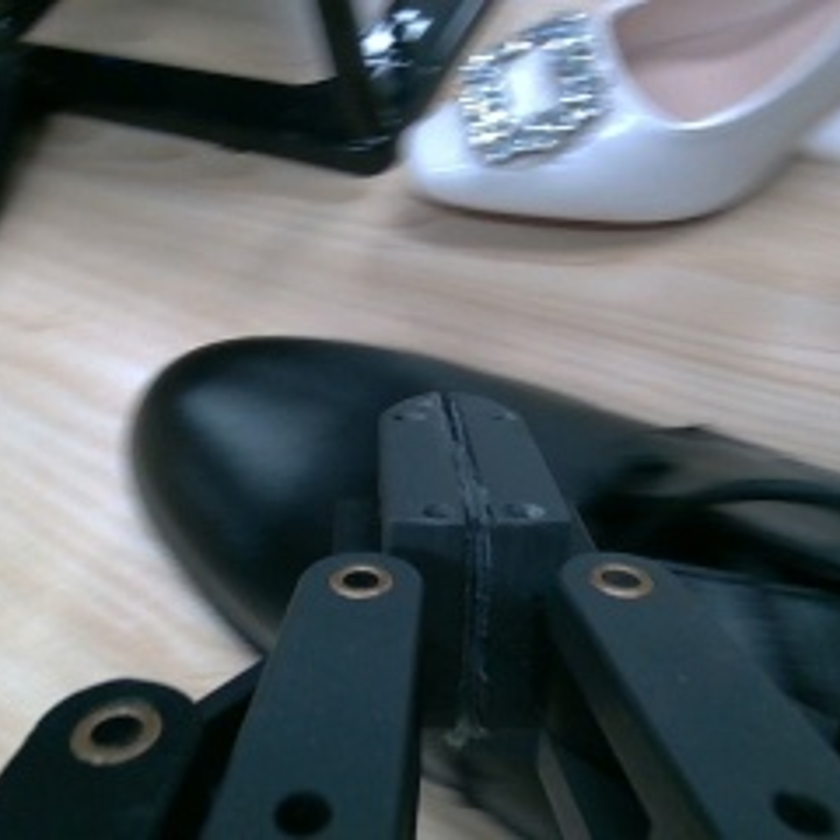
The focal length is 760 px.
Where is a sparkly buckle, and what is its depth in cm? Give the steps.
Location: (505, 134)
Endpoints: (463, 107), (595, 74)
Size in pixels = √((595 - 463)² + (107 - 74)²) = 136 px
Physical size ≈ 4.0 cm
Depth = focal length · physical size / size in pixels = 760 · 4.0 / 136 = 22.4 cm
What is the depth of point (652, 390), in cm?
21.5
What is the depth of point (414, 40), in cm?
29.7
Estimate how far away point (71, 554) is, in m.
0.23
